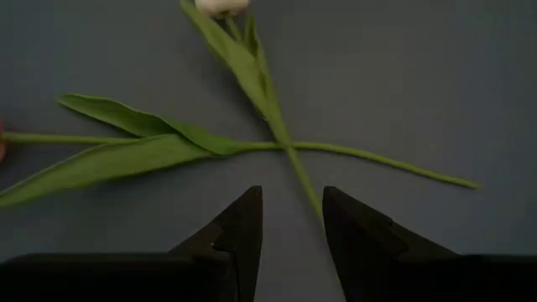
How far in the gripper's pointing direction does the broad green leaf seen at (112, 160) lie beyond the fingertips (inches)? 1.0
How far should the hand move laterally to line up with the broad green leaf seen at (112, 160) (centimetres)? 8.7 to the left
